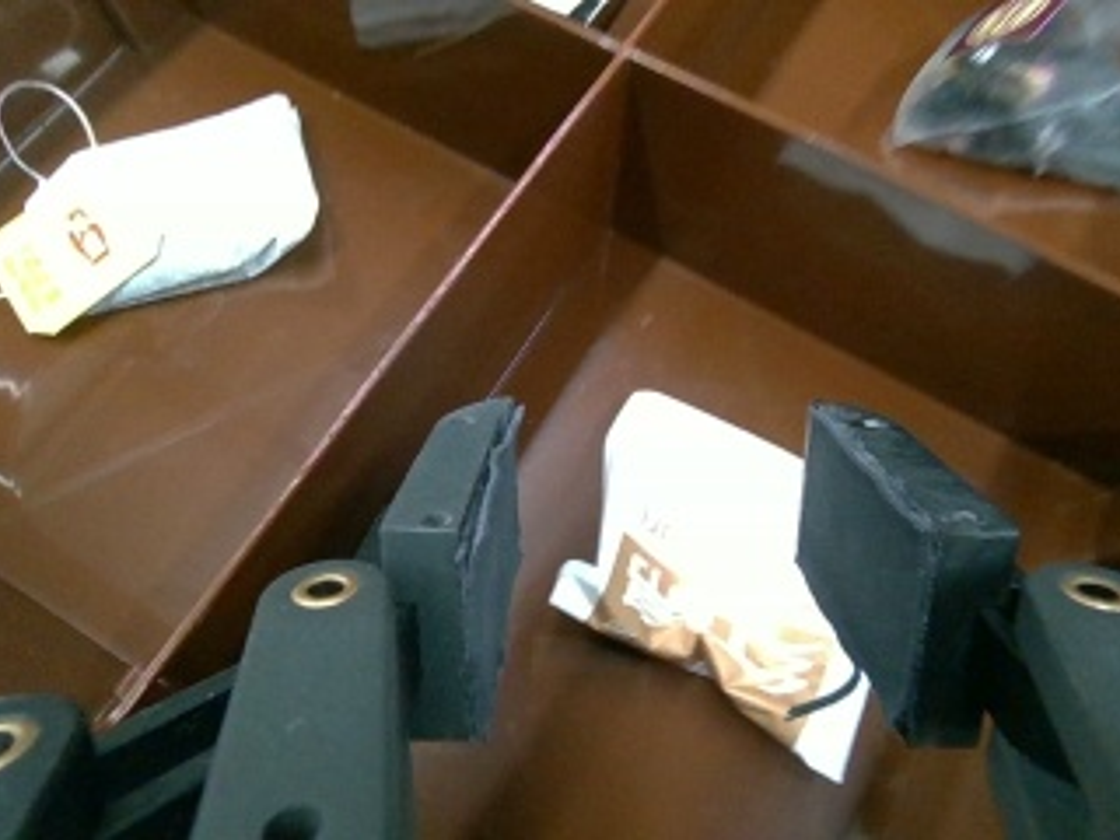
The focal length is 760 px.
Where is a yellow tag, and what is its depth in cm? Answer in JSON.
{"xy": [68, 253], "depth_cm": 15.2}
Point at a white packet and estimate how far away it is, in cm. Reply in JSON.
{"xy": [694, 593], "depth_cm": 13.1}
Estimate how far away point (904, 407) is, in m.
0.155
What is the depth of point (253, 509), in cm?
14.2
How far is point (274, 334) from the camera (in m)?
0.154
